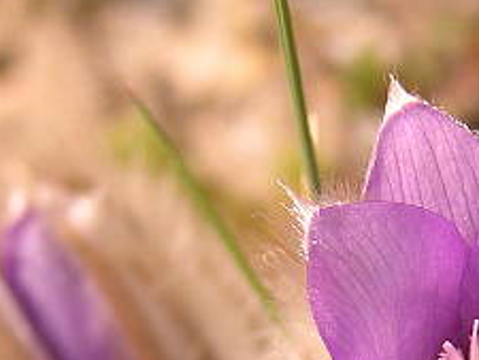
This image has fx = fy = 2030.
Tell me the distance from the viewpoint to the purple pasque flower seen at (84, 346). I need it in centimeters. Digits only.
18.4
